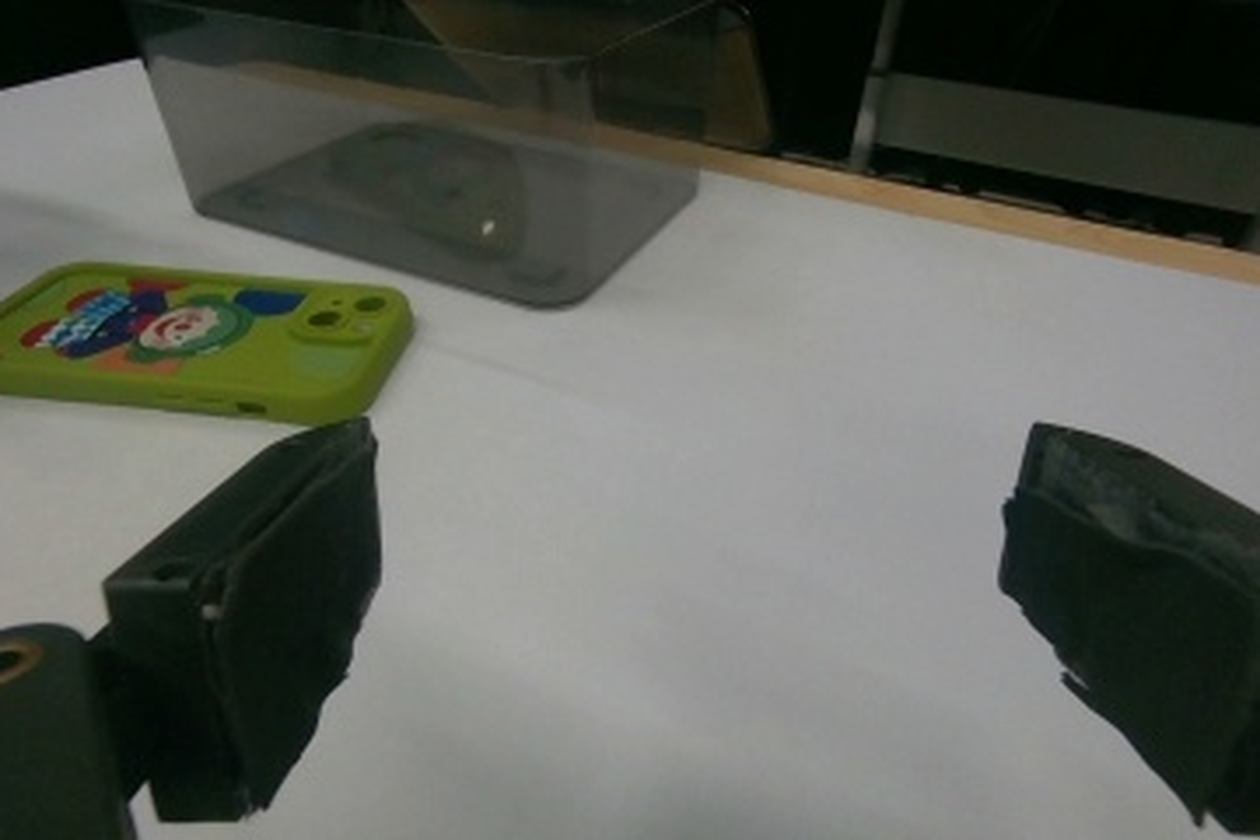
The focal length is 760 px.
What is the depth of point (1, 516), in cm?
21.9
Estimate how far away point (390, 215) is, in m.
0.322
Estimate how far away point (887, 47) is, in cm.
153.3
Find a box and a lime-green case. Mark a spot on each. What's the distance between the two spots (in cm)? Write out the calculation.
Box: at (421, 134), depth ≈ 29.1 cm
Lime-green case: at (176, 341), depth ≈ 27.3 cm
Gap in the image plane ≈ 11.7 cm
Depth gap = 29.1 - 27.3 = 1.8 cm
Distance = sqrt(gap in the image plane^2 + depth gap^2) = sqrt(11.7^2 + 1.8^2) = 11.8 cm
